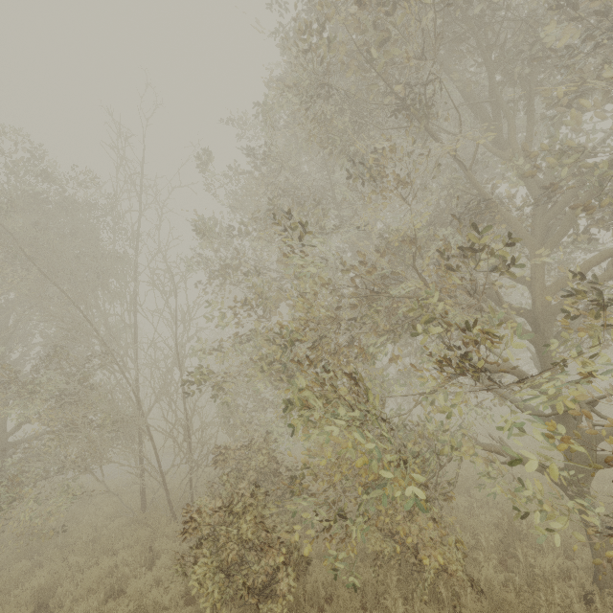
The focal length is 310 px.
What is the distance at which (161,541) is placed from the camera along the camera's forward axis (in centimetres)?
825

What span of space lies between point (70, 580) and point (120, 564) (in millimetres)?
1094

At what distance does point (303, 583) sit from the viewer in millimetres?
6543

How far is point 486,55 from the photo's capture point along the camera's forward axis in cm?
622

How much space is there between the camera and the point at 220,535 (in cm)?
603

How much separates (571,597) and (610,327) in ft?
18.1

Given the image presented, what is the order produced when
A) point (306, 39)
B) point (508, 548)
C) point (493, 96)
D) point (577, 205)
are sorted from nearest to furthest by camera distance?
point (577, 205), point (306, 39), point (493, 96), point (508, 548)

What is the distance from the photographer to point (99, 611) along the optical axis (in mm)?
5773

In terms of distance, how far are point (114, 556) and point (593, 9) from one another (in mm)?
16386

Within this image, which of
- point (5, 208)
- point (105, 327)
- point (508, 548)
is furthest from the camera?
point (105, 327)

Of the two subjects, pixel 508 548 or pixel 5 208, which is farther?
pixel 5 208

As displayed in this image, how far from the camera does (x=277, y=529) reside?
19.1ft

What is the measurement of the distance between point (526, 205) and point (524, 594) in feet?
23.9

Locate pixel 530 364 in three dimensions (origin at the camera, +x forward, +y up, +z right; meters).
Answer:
(19.05, -3.60, 13.90)

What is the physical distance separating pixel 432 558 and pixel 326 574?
2.20m

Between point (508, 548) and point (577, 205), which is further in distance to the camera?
point (508, 548)

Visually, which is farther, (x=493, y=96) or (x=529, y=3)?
(x=493, y=96)

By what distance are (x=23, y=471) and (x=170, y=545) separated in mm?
5503

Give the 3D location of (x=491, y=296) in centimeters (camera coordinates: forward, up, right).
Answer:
(672, 22, 407)

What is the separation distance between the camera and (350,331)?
226 inches

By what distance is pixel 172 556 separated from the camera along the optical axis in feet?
25.0

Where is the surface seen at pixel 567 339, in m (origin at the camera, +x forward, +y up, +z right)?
(3.84, -0.41, 3.27)

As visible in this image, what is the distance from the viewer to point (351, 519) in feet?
18.0
